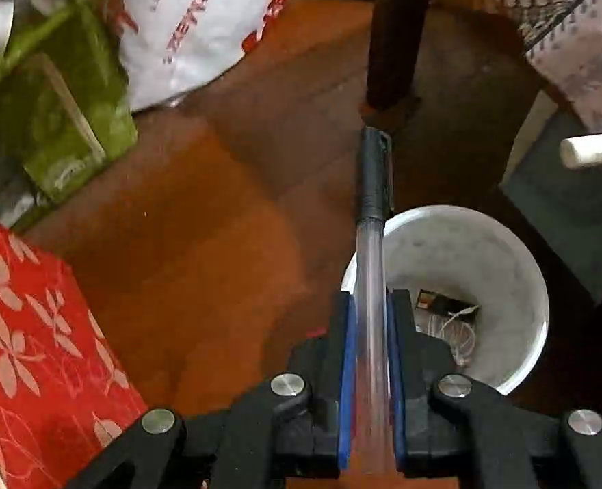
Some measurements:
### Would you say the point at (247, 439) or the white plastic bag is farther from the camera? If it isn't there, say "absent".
the white plastic bag

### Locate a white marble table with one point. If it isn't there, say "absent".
absent

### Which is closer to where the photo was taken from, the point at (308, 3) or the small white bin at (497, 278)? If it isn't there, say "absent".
the small white bin at (497, 278)

